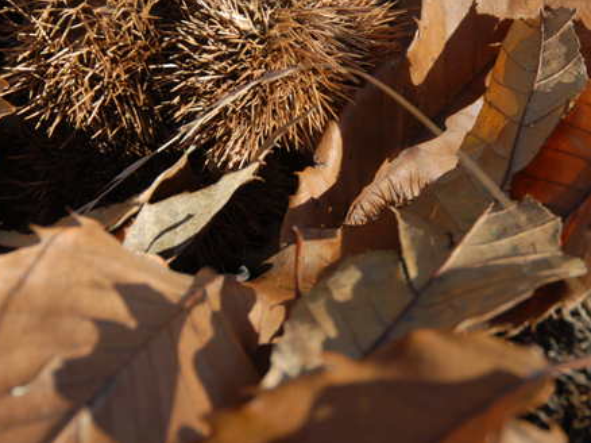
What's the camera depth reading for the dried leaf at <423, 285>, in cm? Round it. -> 16 cm
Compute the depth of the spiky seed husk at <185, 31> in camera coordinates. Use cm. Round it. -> 19 cm
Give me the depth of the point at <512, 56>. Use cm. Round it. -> 18 cm
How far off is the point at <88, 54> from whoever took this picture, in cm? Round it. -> 19 cm
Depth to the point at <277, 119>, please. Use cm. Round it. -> 19 cm
